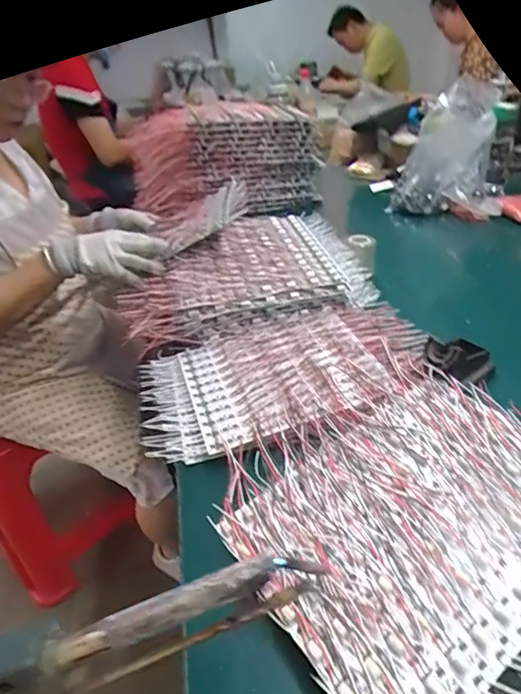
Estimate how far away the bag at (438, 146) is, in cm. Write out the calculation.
Opposite edges: (464, 76), (464, 207)
Actual span ≈ 28.2 cm
Span in pixels = 207 - 76 = 131 px
Focal length ≈ 470 px
Depth = focal length · actual span / span in pixels = 470 · 28.2 / 131 = 101.2 cm
